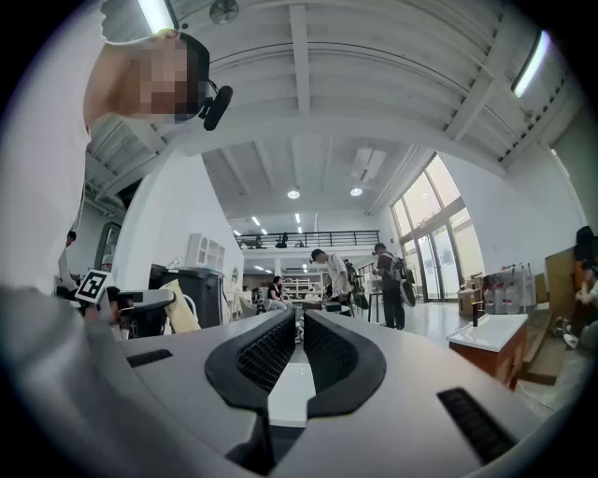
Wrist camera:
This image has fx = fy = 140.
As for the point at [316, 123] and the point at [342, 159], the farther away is the point at [342, 159].
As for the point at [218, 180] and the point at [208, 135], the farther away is the point at [218, 180].
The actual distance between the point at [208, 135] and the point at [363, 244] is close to 671 cm.
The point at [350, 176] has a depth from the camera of 572 cm.
